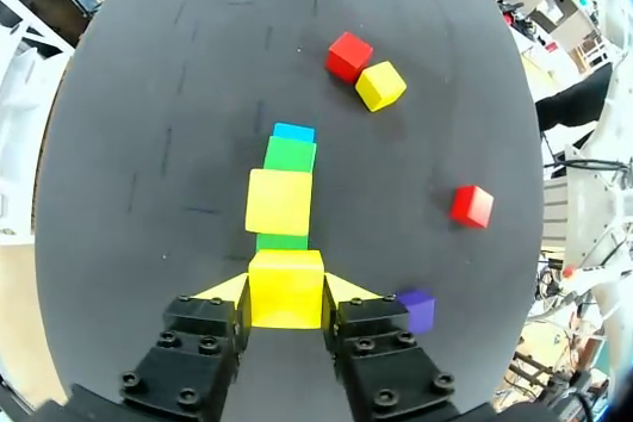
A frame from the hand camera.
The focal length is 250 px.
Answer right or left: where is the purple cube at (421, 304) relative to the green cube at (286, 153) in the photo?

Right

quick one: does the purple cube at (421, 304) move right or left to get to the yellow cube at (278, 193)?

Left

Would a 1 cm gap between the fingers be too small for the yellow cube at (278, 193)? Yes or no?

Yes

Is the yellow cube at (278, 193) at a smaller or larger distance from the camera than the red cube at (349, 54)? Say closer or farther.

Closer

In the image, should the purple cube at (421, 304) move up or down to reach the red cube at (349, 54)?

Up

